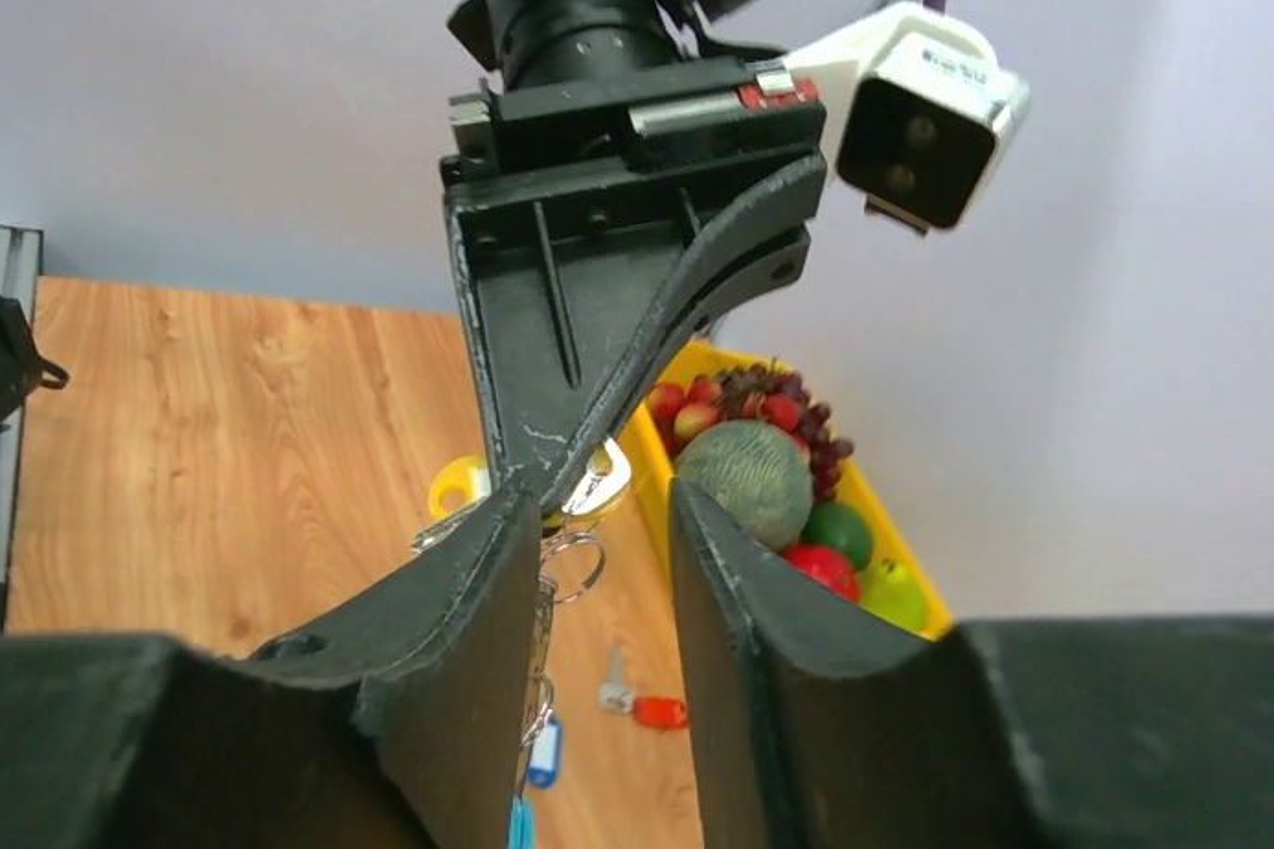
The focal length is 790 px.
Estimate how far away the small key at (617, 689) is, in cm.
56.3
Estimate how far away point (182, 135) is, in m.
0.652
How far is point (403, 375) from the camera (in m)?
0.720
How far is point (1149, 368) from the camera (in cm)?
62.6
